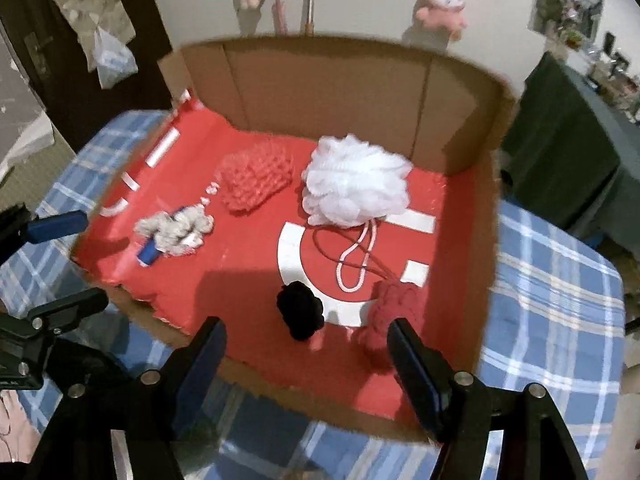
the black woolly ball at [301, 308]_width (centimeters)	3.1
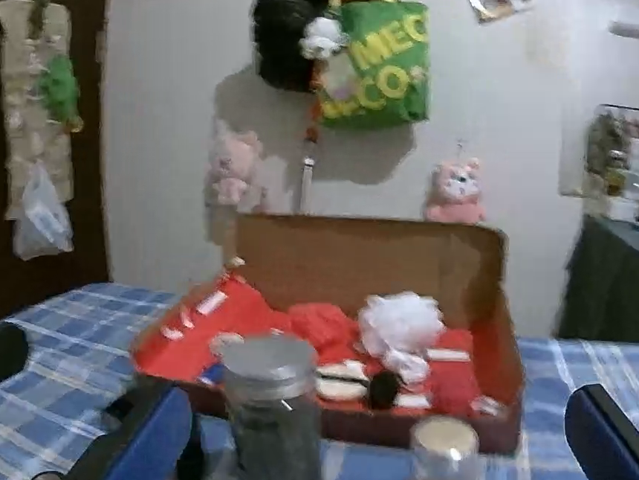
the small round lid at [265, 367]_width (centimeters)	5.1
